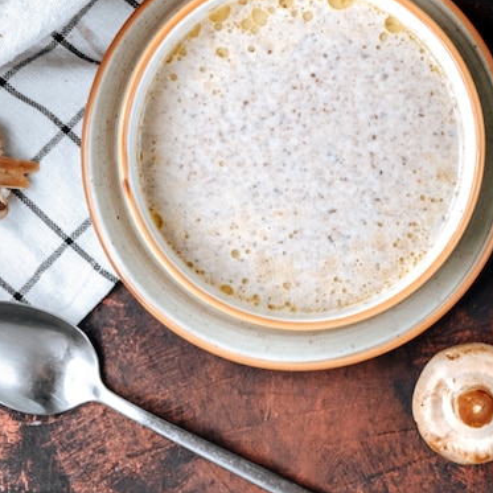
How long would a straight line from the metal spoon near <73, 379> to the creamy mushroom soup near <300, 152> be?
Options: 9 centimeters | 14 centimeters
14 centimeters
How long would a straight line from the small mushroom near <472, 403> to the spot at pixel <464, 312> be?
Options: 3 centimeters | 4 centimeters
4 centimeters
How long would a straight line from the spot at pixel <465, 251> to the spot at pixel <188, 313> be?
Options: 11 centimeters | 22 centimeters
11 centimeters
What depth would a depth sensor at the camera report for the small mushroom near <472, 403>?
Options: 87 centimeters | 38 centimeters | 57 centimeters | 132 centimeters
57 centimeters
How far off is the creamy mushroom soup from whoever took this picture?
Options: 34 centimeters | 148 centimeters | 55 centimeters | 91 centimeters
55 centimeters
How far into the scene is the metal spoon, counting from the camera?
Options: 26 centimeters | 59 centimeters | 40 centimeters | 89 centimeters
59 centimeters
